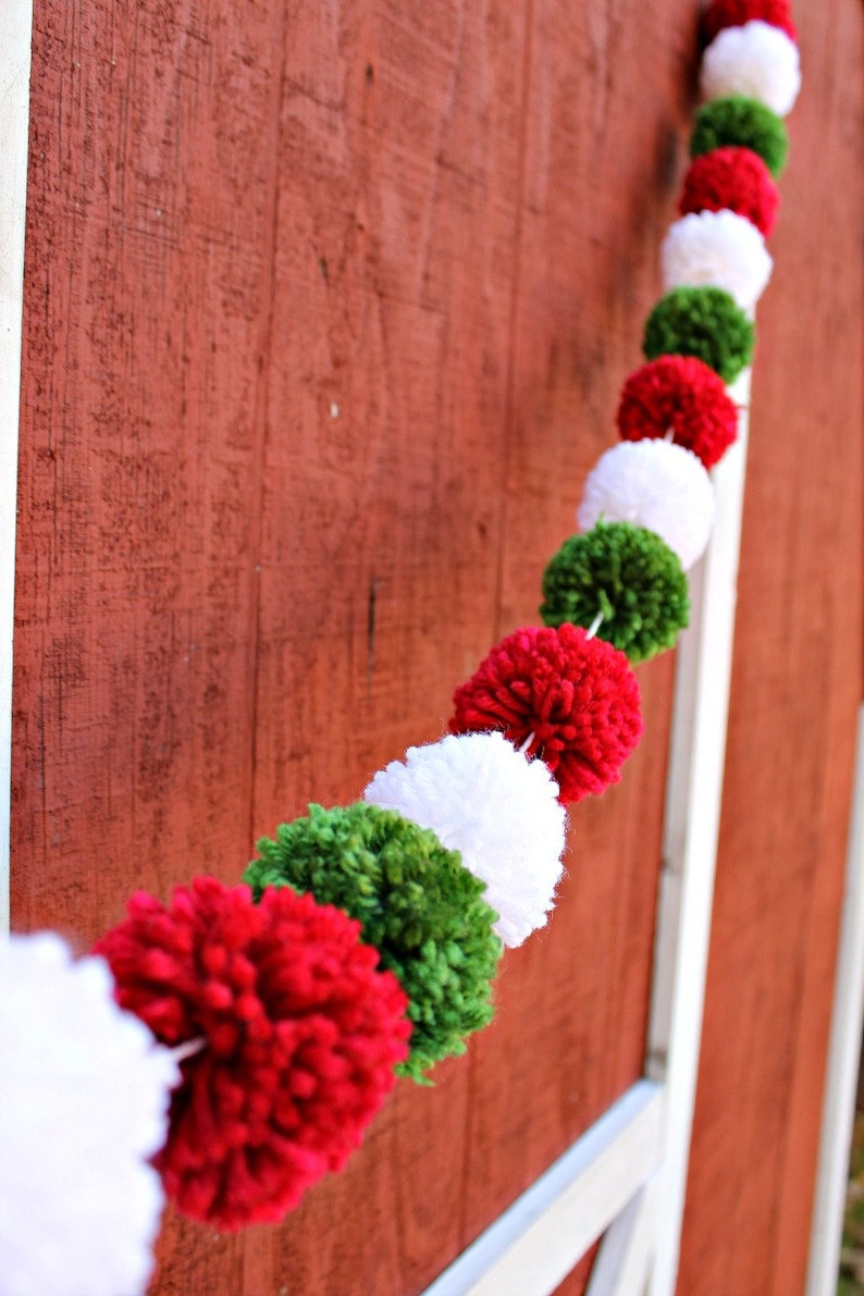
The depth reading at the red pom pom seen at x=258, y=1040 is 38 cm.
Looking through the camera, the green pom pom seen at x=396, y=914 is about 43 cm away.
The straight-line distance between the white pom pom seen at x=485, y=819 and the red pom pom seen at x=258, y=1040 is 11 cm.
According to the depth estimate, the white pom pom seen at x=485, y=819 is 46 cm from the camera.
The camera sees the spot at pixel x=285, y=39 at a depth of 59 cm.
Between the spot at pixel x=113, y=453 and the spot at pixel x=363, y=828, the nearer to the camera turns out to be the spot at pixel x=363, y=828.
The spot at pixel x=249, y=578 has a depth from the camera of 60 cm.
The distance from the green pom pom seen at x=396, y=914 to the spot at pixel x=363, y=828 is 3 cm.
